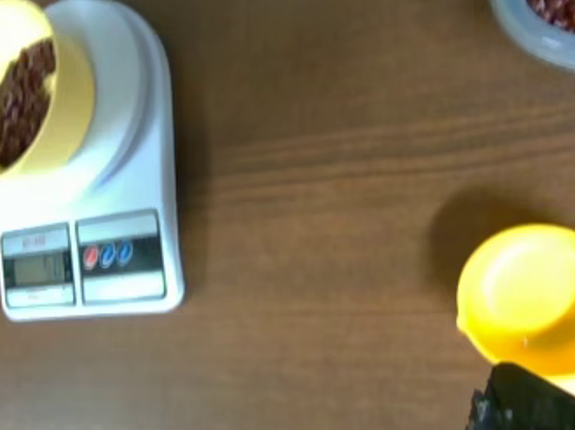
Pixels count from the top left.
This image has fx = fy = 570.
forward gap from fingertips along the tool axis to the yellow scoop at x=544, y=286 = 13.6 centimetres
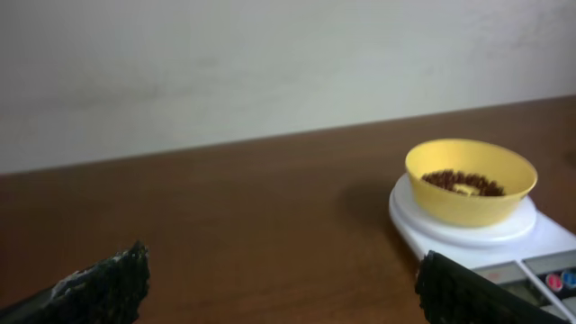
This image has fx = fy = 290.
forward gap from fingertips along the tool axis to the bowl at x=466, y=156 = 25.1 centimetres
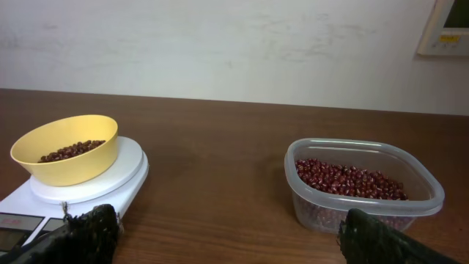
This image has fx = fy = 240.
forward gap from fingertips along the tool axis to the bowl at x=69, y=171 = 15.7 centimetres
